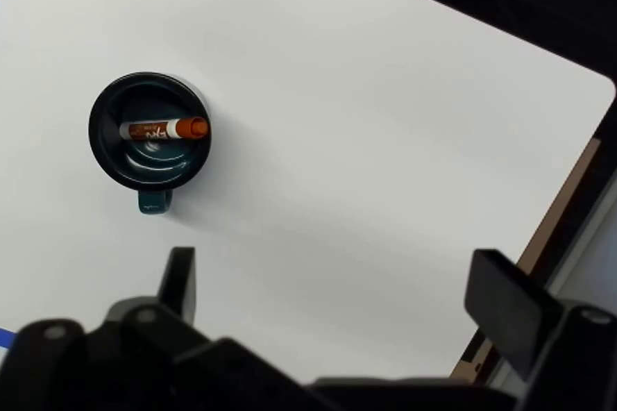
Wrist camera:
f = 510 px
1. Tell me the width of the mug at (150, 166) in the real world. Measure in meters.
approx. 0.105 m
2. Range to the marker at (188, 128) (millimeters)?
approx. 416 mm
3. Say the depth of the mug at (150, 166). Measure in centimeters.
approx. 49.9 cm
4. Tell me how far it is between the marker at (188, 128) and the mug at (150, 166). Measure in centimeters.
approx. 9.7 cm
